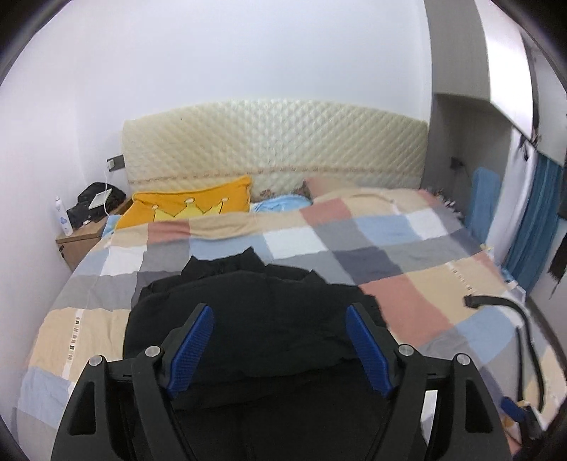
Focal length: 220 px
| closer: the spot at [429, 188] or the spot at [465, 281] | the spot at [465, 281] |
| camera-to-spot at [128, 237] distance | 27.9 in |
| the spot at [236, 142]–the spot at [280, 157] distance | 8.9 in |
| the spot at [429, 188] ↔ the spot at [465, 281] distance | 36.1 in |
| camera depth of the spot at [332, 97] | 36.6 in |
